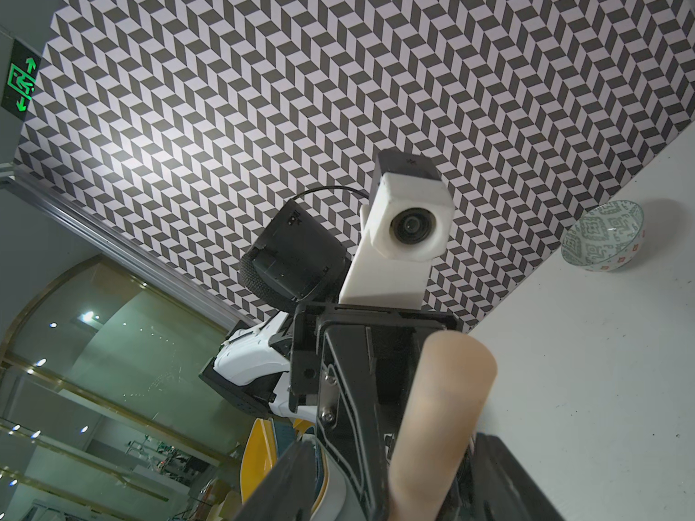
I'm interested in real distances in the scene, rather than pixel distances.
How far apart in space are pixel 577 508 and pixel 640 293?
0.888ft

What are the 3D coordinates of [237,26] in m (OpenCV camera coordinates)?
(-0.172, -0.345, 0.517)

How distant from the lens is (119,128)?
0.59 meters

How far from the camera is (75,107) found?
586 millimetres

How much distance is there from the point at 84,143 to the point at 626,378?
0.92 meters

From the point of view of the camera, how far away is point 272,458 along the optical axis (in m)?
0.61

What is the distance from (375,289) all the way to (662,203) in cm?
54.1

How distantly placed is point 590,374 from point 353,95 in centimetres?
53.4

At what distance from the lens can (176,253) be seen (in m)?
0.68

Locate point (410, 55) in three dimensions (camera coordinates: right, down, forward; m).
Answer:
(0.106, -0.311, 0.507)

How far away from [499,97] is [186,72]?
1.735ft

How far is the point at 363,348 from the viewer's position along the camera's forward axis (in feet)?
0.48

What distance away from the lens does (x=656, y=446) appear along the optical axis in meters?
0.28

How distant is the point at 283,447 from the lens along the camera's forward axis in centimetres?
65.4

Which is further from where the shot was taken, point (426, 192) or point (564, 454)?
point (564, 454)

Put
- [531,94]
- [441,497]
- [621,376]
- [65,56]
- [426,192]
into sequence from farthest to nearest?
1. [65,56]
2. [531,94]
3. [621,376]
4. [426,192]
5. [441,497]

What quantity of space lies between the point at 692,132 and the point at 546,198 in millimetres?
222

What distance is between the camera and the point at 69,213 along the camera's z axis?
2.100ft

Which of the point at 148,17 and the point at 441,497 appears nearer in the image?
the point at 441,497

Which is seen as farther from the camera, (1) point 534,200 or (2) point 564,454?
(1) point 534,200

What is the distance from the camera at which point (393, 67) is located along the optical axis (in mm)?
515

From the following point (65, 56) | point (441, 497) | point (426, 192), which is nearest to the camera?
point (441, 497)

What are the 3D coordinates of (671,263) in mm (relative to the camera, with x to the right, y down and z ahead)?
(432, 3, 370)
